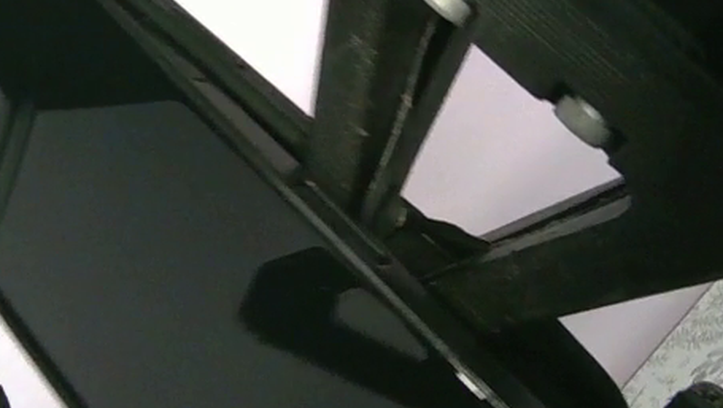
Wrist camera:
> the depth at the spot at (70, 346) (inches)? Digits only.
5.2
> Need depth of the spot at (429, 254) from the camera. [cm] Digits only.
10.1
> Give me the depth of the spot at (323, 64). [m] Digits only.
0.091
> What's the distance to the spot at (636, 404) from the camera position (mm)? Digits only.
539
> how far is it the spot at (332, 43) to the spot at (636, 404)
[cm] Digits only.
52.6
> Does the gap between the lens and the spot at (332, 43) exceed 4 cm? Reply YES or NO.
YES.
